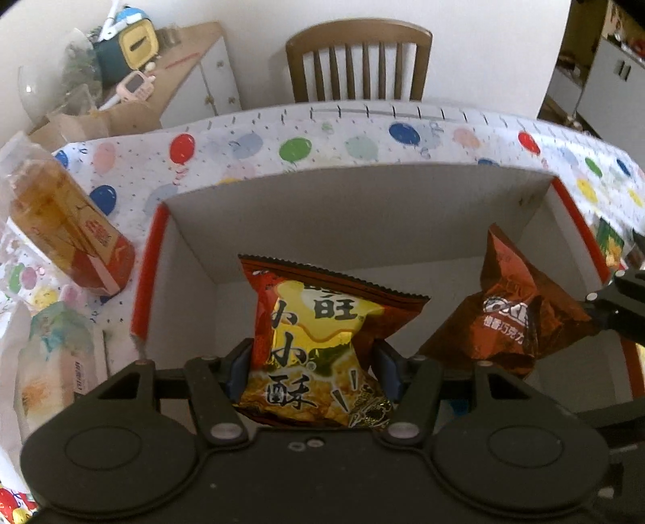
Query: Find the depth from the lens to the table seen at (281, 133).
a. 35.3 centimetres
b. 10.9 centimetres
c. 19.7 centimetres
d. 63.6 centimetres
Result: a.
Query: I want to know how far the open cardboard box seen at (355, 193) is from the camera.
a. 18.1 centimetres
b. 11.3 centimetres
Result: a.
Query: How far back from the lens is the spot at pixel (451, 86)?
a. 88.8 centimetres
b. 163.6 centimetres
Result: a.
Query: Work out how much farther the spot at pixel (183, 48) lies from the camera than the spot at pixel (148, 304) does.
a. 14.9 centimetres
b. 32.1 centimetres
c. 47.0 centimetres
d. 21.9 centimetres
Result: c.
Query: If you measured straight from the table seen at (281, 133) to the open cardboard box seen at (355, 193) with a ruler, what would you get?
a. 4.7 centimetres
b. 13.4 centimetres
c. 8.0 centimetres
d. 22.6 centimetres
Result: d.
